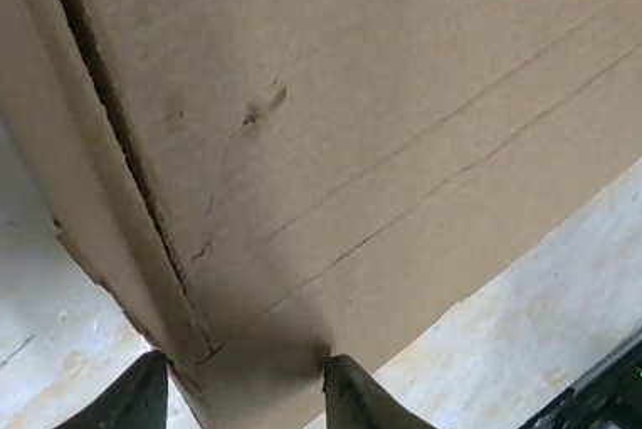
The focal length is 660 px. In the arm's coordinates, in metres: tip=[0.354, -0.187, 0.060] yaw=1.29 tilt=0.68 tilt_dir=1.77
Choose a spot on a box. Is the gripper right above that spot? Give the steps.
Box: pixel (299, 108)
Spot straight below the gripper: (254, 371)
Offset right in the picture ≈ 0.001 m
Offset up in the picture ≈ 0.064 m
Picture right, in the arm's axes = (cos(yaw), sin(yaw)) = (cos(1.29), sin(1.29)) = (0.277, 0.961)
Picture up, in the arm's axes = (-sin(yaw), cos(yaw)) = (-0.961, 0.277)
Move = offset right × picture right + offset up × picture up = 0.001 × (0.277, 0.961) + 0.064 × (-0.961, 0.277) = (-0.061, 0.019) m
Goal = tip + move = (0.354, -0.187) + (-0.061, 0.019) = (0.293, -0.168) m
Distance to move = √((-0.061)² + 0.019²) = 0.064 m
Lined up (within 0.02 m)? 0.064 ≥ 0.02, so no
